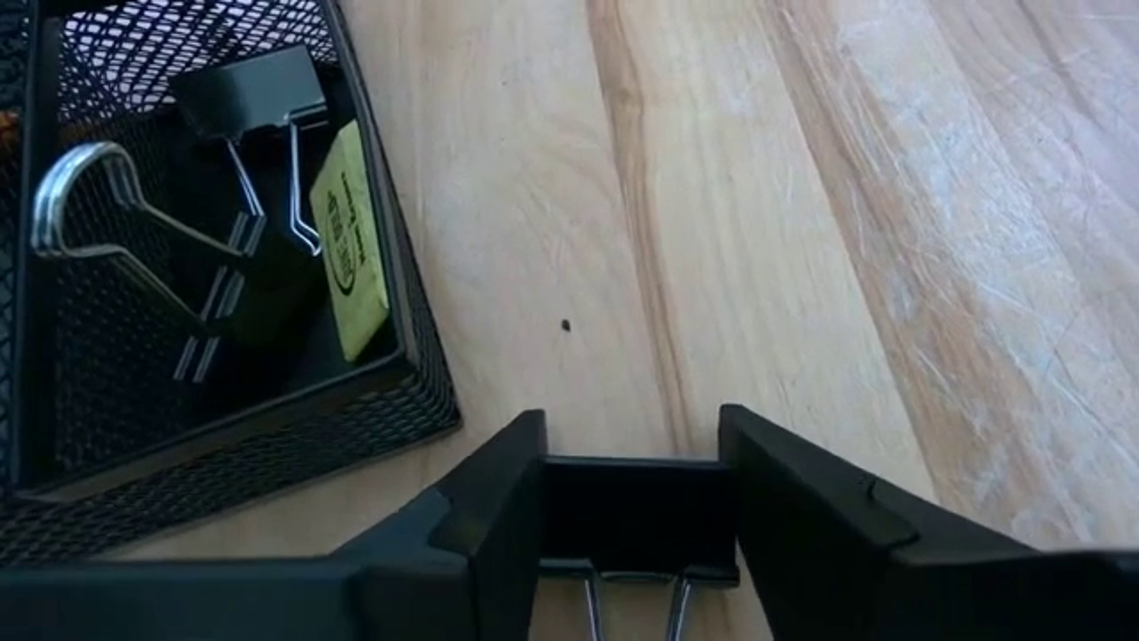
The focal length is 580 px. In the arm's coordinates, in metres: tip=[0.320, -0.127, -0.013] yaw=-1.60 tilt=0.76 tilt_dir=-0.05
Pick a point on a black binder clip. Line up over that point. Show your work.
Black binder clip: at (638, 522)
Spot straight below the gripper: (626, 428)
Gap right in the image ≈ 0.001 m
Gap up in the image ≈ -0.018 m
Image right, in the arm's axes = (cos(yaw), sin(yaw)) = (cos(-1.60), sin(-1.60)) = (-0.029, -1.000)
Image up, in the arm's axes = (-sin(yaw), cos(yaw)) = (1.000, -0.029)
Move = gap right · image right + gap up · image up = 0.001 · (-0.029, -1.000) + (-0.018) · (1.000, -0.029) = (-0.018, 0.000) m
New position = tip + move = (0.320, -0.127) + (-0.018, 0.000) = (0.302, -0.127) m
Distance to move = √((-0.018)² + 0.000²) = 0.018 m
Already lined up (within 0.02 m)? 0.018 < 0.02, so yes
